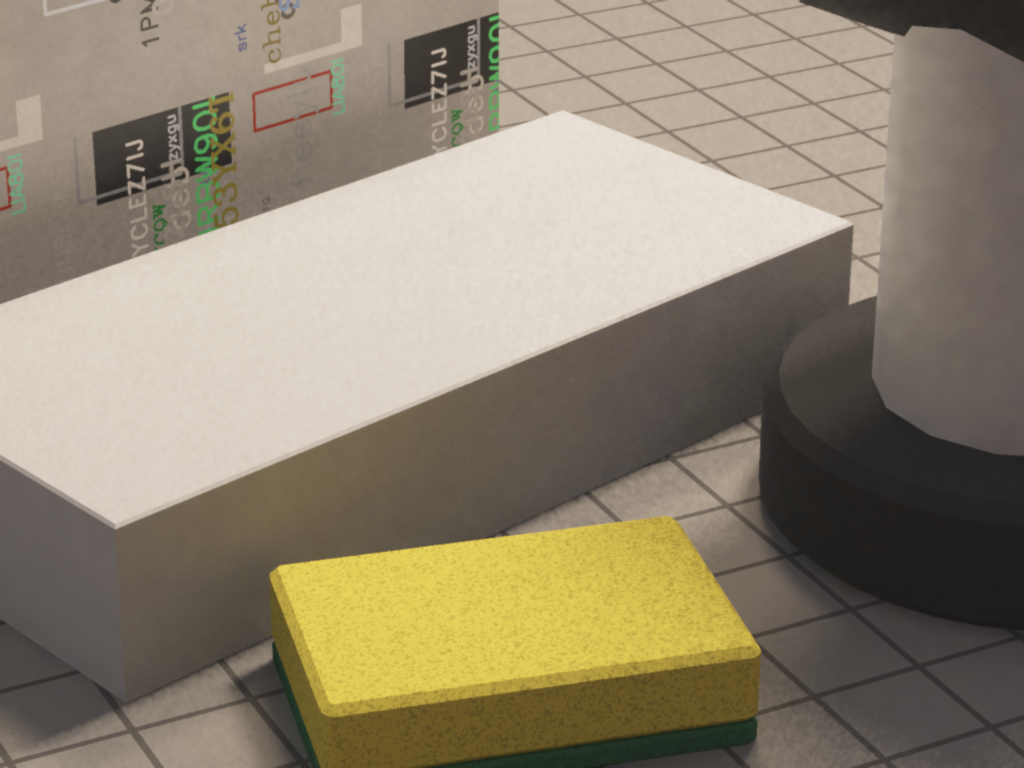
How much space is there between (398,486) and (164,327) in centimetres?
8.0

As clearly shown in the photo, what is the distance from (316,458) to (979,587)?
16.3cm

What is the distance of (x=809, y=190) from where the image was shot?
0.964 metres

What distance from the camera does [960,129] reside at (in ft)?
2.287

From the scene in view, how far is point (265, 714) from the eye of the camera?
0.684 metres

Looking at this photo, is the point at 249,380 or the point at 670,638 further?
the point at 249,380

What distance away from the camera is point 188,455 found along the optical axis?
0.696m

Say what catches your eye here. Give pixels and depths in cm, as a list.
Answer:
- box (378, 379): 73.3 cm

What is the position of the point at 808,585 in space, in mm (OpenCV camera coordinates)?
(74, 50, 738)

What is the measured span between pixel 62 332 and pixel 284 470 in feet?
0.298

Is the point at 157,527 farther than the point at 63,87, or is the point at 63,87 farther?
the point at 63,87

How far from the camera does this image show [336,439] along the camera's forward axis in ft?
2.318

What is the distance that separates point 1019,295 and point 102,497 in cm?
22.2

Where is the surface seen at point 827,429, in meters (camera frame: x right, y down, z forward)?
(0.079, 0.011, 0.737)

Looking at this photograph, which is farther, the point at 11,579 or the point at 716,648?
the point at 11,579

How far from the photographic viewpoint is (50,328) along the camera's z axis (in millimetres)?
758

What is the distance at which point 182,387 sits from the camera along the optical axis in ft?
2.389

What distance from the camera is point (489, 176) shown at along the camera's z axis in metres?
0.849
